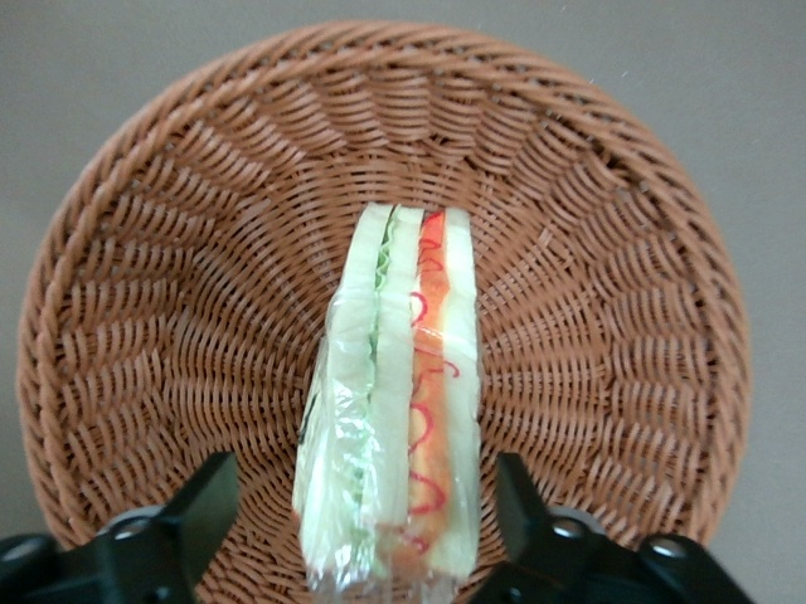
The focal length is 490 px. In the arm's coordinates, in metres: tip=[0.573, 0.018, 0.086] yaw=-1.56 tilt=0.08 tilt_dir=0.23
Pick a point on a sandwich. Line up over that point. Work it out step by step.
Sandwich: at (398, 403)
Spot straight below the gripper: (370, 464)
Gap right in the picture ≈ 0.010 m
Gap up in the picture ≈ 0.026 m
Picture right, in the arm's axes = (cos(yaw), sin(yaw)) = (cos(-1.56), sin(-1.56)) = (0.011, -1.000)
Picture up, in the arm's axes = (-sin(yaw), cos(yaw)) = (1.000, 0.011)
Move = gap right × picture right + gap up × picture up = 0.010 × (0.011, -1.000) + 0.026 × (1.000, 0.011) = (0.026, -0.010) m
Target = tip + move = (0.573, 0.018) + (0.026, -0.010) = (0.599, 0.008) m
Distance to move = √(0.026² + (-0.010)²) = 0.028 m
Lined up already (within 0.02 m)? 0.028 ≥ 0.02, so no
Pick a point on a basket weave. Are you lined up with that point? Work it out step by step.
Basket weave: at (606, 315)
Spot straight below the gripper: (370, 464)
Gap right in the picture ≈ 0.107 m
Gap up in the picture ≈ 0.043 m
Picture right, in the arm's axes = (cos(yaw), sin(yaw)) = (cos(-1.56), sin(-1.56)) = (0.011, -1.000)
Picture up, in the arm's axes = (-sin(yaw), cos(yaw)) = (1.000, 0.011)
Move = gap right × picture right + gap up × picture up = 0.107 × (0.011, -1.000) + 0.043 × (1.000, 0.011) = (0.044, -0.107) m
Target = tip + move = (0.573, 0.018) + (0.044, -0.107) = (0.617, -0.089) m
Distance to move = √(0.044² + (-0.107)²) = 0.116 m
Lined up (within 0.02 m)? 0.116 ≥ 0.02, so no
